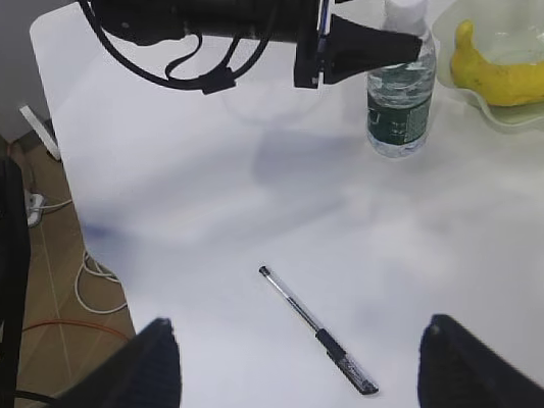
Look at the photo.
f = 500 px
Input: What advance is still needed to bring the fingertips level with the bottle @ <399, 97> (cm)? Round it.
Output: Something like 35 cm.
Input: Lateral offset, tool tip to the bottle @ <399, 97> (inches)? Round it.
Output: 4 in right, roughly.
